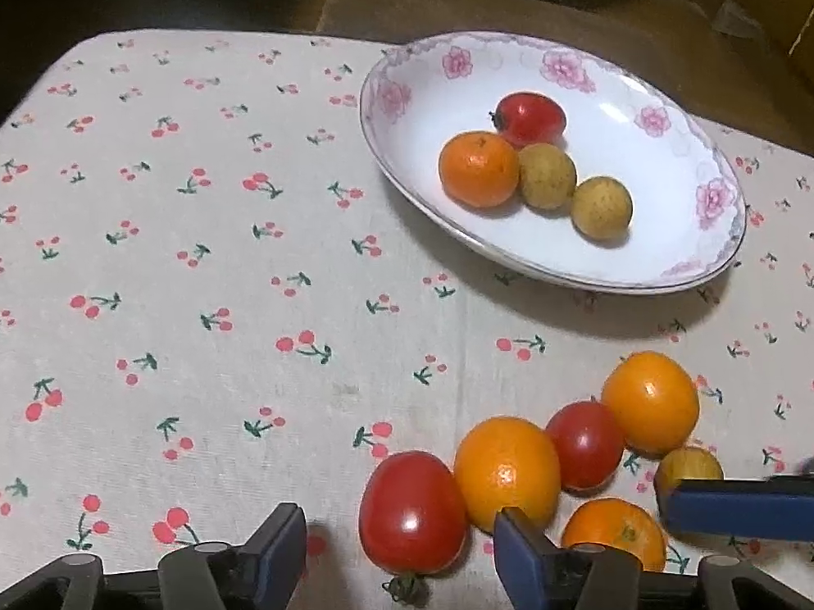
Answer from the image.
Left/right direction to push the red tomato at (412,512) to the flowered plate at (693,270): right.
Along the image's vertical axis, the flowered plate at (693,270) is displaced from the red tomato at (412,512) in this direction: up.
